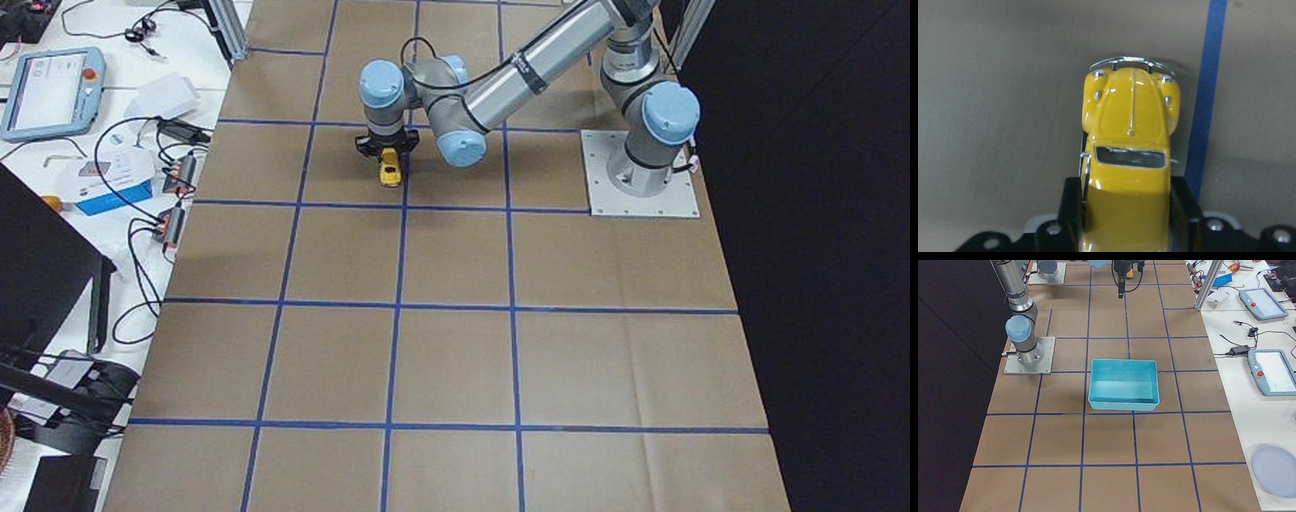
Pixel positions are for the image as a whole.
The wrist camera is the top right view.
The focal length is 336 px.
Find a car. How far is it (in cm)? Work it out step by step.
Pixel: (1129, 144)
Endpoints: (1081, 153), (1169, 157)
Apparent span = √((1169 - 1081)² + (157 - 153)²) = 88 px
Real span ≈ 3.9 cm
Depth = focal length × real span / apparent span = 336 × 3.9 / 88 = 14.9 cm
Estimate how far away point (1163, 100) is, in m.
0.157
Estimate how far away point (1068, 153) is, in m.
0.192
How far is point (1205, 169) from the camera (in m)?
0.190
